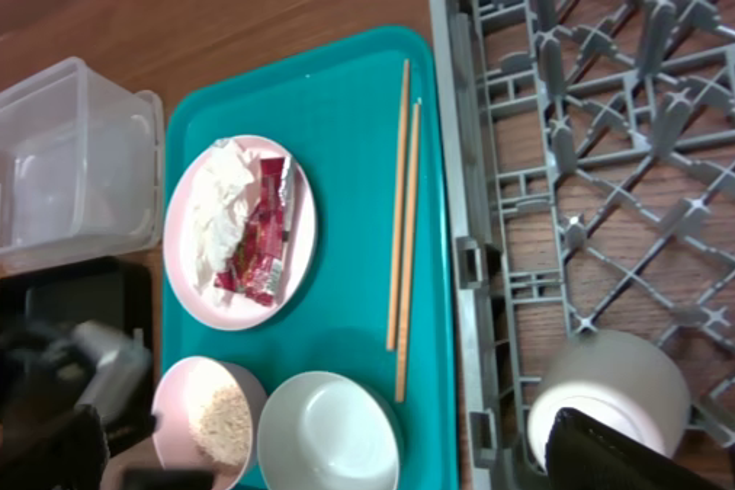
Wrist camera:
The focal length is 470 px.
1. A hand reaching in from which edge of the photo is more likely to knock the crumpled white napkin @ (212, 204), left or right? Answer in JSON.
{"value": "left"}
2. If the gripper's lateral error is its position minus the crinkled red-and-white snack wrapper's, with rightward positive in the camera view, is that error negative or positive? Answer in JSON.
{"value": "positive"}
3. If the camera pans left, will the crumpled white napkin @ (212, 204) drift toward the middle of the frame? Answer in JSON.
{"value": "yes"}
